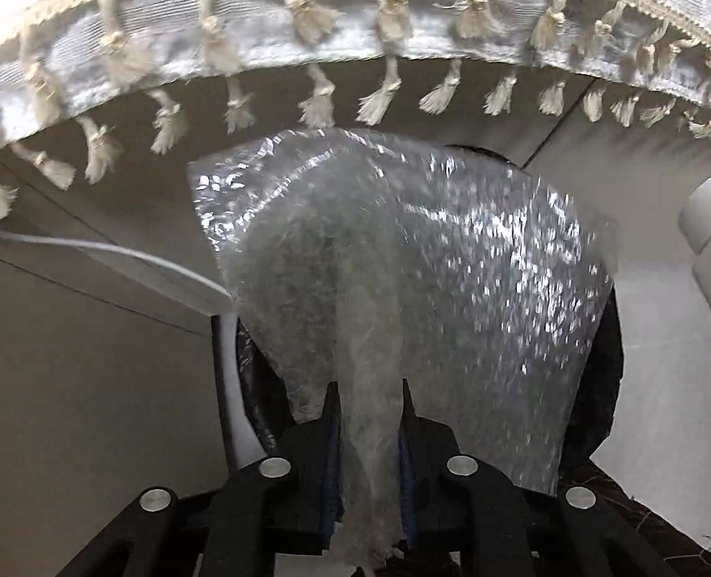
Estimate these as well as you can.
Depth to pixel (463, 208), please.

15.4 cm

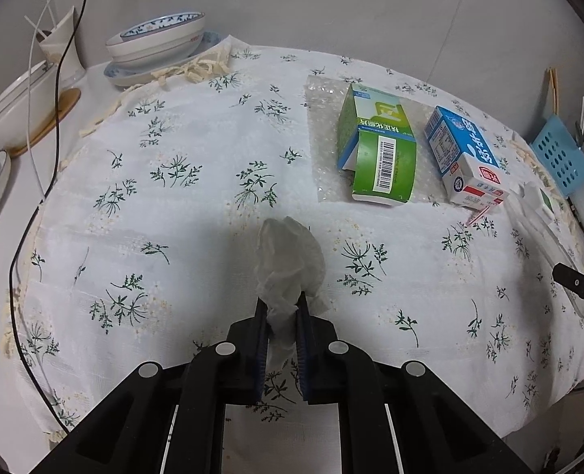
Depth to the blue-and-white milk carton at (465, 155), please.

18.1 cm

